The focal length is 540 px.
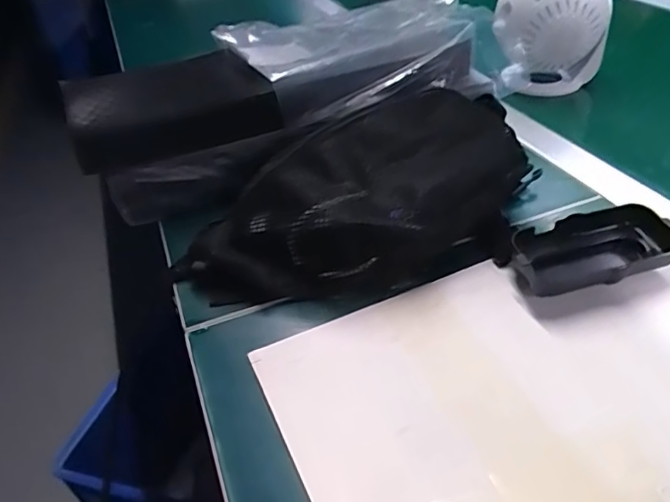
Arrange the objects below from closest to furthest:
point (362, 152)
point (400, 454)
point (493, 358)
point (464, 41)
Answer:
point (400, 454), point (493, 358), point (362, 152), point (464, 41)

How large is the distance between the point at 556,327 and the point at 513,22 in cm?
36.8

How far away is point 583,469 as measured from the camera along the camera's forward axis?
272 millimetres

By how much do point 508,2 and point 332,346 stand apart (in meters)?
0.43

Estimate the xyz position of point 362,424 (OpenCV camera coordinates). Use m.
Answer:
(0.015, 0.095, 0.297)

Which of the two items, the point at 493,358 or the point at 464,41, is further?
the point at 464,41

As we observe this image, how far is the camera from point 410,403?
1.001 ft

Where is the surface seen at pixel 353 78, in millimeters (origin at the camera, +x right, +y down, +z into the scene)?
(16, -148, 464)

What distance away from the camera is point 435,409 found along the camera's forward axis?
0.986 ft

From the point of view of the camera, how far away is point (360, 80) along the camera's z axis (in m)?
0.47

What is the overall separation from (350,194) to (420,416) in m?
0.16

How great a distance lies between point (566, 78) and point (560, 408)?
43.3cm

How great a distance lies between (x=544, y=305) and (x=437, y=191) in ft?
0.34

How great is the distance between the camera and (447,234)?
1.248 ft

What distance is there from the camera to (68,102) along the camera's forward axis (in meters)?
0.47

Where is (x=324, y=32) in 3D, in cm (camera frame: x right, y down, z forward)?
(-1.0, -21.9, 54.4)

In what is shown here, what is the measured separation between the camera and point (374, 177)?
15.64 inches

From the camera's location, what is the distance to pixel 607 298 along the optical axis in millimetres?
356

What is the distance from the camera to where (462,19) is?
1.622 ft

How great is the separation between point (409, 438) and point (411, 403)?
0.070 ft

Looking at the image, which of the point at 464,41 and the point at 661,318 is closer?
the point at 661,318

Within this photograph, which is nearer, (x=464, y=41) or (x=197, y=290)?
(x=197, y=290)

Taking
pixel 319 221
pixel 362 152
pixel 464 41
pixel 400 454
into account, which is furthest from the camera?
pixel 464 41
